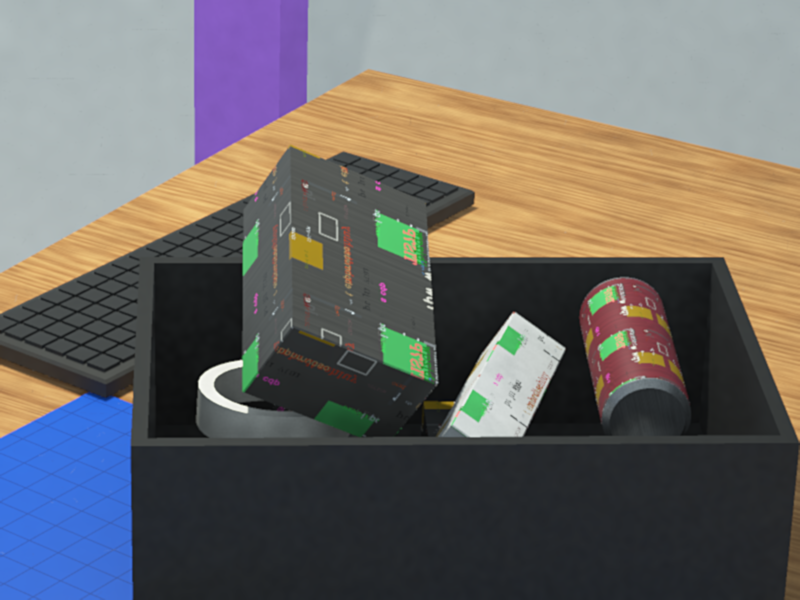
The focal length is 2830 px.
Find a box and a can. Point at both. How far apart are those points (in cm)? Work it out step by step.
Box: at (505, 384), depth ~ 172.0 cm
Can: at (633, 361), depth ~ 167.6 cm
Gap across the image ~ 7.6 cm
Depth gap = 172.0 - 167.6 = 4.4 cm
Straight-line distance = sqrt(gap across the image**2 + depth gap**2) = sqrt(7.6**2 + 4.4**2) = 8.8 cm
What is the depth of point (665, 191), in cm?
226.6
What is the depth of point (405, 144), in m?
2.34
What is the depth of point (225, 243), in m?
2.10
